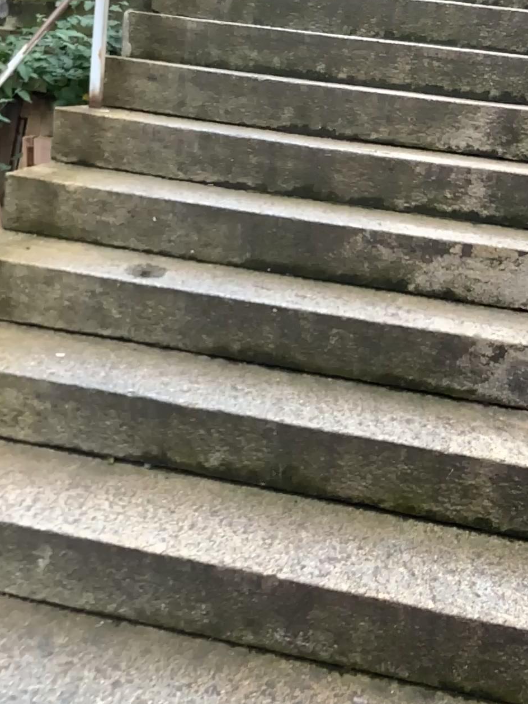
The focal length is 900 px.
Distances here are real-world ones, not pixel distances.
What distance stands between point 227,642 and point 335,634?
21cm

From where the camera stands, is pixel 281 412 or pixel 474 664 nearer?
pixel 474 664

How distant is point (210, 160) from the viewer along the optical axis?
2766 millimetres

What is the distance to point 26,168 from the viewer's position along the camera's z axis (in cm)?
263

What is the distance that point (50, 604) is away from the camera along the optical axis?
5.82 feet

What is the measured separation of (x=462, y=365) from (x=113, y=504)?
0.88 meters

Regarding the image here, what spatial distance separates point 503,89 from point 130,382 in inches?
72.2

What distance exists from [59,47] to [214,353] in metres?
2.06

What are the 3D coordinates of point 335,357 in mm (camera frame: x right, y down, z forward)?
(175, 13, 2198)

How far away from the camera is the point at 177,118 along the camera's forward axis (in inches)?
118

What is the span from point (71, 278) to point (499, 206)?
1267mm

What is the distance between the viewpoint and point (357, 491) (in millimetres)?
1948

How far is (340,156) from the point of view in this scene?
2741 mm

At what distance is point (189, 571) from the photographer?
5.66ft

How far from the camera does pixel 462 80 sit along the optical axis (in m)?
3.12

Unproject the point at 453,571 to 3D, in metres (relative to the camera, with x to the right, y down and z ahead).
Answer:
(0.36, 0.42, 1.75)

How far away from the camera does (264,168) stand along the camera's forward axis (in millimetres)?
2746

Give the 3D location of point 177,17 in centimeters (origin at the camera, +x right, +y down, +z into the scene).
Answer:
(-33, -125, 332)

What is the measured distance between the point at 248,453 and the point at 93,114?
145 cm
